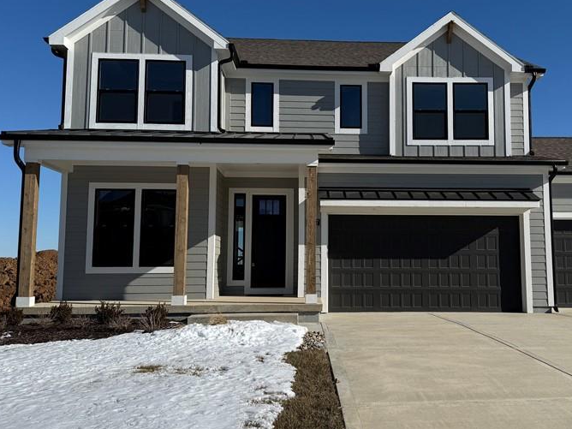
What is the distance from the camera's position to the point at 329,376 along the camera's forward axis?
643cm

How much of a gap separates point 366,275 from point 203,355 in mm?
6127

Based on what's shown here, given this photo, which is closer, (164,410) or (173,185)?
(164,410)

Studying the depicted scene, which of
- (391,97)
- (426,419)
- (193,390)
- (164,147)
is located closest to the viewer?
(426,419)

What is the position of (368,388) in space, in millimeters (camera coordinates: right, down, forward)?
(917, 1910, 5863)

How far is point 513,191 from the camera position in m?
12.6

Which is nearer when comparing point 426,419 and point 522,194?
point 426,419

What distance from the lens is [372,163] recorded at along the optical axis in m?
12.7

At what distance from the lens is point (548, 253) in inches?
498

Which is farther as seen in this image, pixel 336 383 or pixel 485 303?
pixel 485 303

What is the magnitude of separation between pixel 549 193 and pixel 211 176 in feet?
27.1

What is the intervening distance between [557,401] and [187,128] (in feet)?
32.3

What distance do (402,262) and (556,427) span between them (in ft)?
27.8

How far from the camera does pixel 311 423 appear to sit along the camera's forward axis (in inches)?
188

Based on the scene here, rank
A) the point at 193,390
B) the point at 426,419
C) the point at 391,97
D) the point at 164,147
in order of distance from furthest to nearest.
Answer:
1. the point at 391,97
2. the point at 164,147
3. the point at 193,390
4. the point at 426,419

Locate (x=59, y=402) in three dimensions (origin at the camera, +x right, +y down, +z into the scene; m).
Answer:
(-2.27, 1.89, 5.76)

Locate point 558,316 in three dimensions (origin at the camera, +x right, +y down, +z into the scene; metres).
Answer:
(6.24, 2.34, 11.70)

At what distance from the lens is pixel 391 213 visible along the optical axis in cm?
1262

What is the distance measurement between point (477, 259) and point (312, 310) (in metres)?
4.75

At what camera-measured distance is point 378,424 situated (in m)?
4.74

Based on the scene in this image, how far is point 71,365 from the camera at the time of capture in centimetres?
755

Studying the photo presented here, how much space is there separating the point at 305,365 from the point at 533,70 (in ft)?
33.7

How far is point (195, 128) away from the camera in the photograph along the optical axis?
12.7 metres
